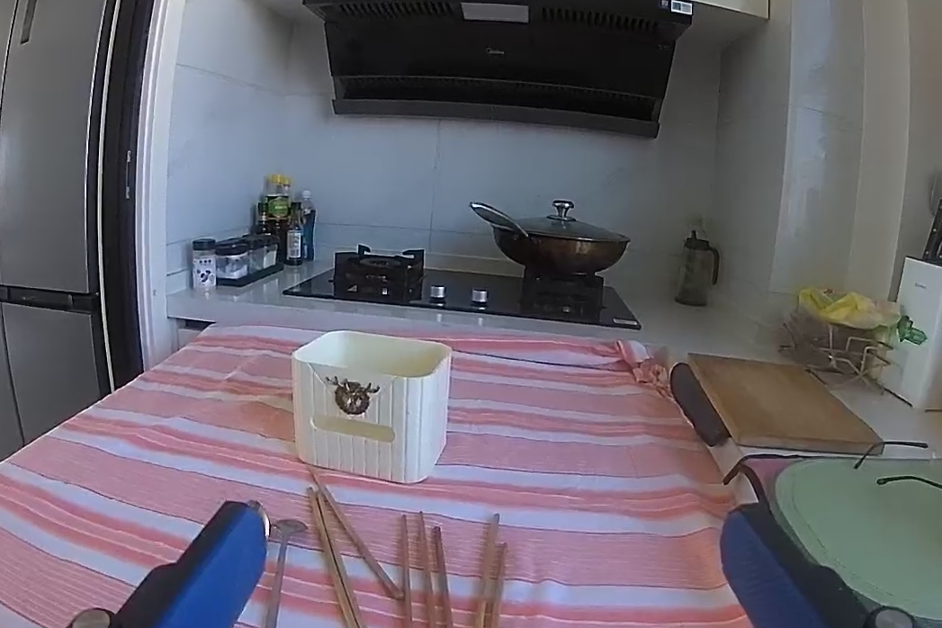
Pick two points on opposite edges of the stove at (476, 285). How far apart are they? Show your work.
Actual size ≈ 70.1 cm
Opposite edges: (331, 270), (622, 300)
Size in the image = √((622 - 331)² + (300 - 270)²) = 293 px
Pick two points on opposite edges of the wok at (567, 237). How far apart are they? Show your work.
Actual size ≈ 29.7 cm
Opposite edges: (494, 237), (626, 237)
Size in the image = 626 - 494 = 132 px
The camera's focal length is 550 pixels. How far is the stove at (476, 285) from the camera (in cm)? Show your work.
Distance = focal length · actual size / size in the image = 550 · 70.1 / 293 = 131.6 cm
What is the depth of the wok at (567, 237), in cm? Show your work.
Distance = focal length · actual size / size in the image = 550 · 29.7 / 132 = 123.8 cm
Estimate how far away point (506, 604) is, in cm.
41.7
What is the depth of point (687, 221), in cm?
148.7
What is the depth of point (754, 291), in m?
1.105
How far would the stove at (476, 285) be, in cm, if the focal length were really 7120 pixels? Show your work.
Distance = focal length · actual size / size in the image = 7120 · 70.1 / 293 = 1703.5 cm
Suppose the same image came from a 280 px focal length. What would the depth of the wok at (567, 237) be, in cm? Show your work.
Distance = focal length · actual size / size in the image = 280 · 29.7 / 132 = 63.0 cm
